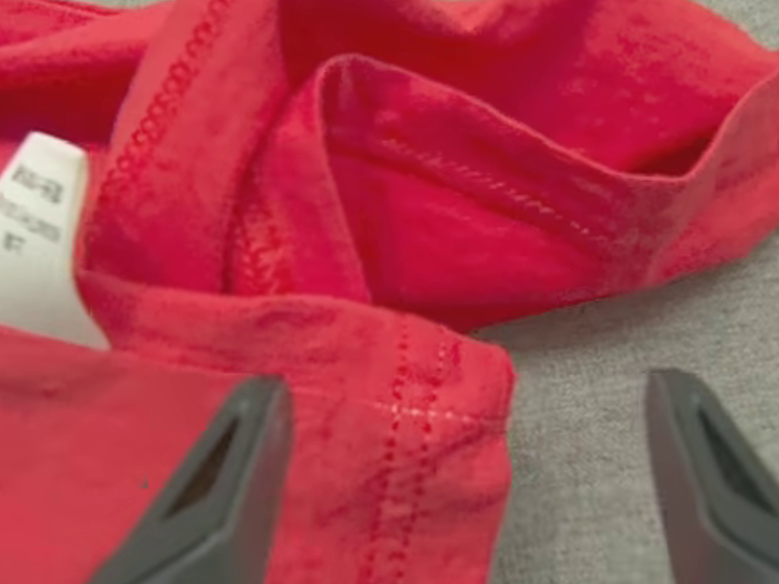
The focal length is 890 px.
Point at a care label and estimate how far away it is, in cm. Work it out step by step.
Pixel: (29, 242)
Endpoints: (17, 150), (38, 334)
Apparent span = √((38 − 17)² + (334 − 150)²) = 185 px
Actual span ≈ 2.7 cm
Distance = focal length × actual span / apparent span = 890 × 2.7 / 185 = 13.0 cm
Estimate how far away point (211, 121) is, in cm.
13.0
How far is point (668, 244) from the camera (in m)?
0.149
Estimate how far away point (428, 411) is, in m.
0.129
